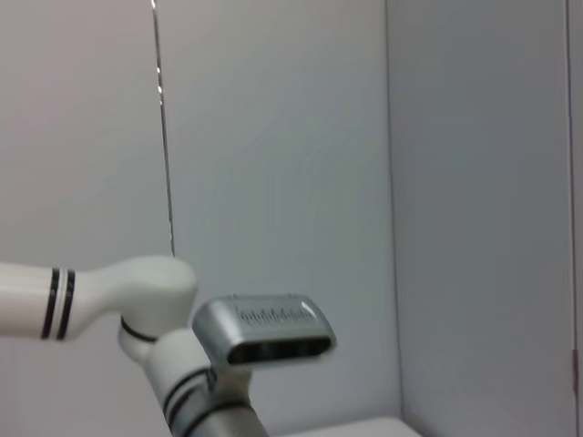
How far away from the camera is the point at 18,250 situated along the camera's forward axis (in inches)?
29.46

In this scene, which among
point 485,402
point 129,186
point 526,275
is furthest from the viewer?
point 129,186

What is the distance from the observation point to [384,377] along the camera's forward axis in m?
0.92

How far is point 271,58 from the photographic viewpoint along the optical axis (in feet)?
2.75

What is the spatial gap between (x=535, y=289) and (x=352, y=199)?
359 mm

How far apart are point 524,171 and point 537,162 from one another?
2.3 cm

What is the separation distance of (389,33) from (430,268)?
1.225 feet

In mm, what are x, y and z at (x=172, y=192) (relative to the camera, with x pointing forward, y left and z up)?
(807, 183, 40)

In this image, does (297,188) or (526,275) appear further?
(297,188)

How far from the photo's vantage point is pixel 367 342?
2.989 ft

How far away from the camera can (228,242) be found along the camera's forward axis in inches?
32.89

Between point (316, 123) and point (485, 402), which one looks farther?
point (316, 123)

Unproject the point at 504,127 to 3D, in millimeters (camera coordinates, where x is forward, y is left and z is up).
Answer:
(617, -229, 103)

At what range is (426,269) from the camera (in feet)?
2.65

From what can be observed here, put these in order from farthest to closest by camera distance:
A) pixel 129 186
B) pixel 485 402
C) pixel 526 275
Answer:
pixel 129 186
pixel 485 402
pixel 526 275

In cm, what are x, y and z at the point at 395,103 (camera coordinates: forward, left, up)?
(86.5, -15.3, 18.2)

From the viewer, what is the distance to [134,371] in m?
0.81

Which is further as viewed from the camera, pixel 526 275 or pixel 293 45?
pixel 293 45

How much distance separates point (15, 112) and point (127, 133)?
0.465ft

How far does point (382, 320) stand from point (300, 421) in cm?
20.7

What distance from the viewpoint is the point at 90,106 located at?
0.76 meters

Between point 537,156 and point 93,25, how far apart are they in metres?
0.59

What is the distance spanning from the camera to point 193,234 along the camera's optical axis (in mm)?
819
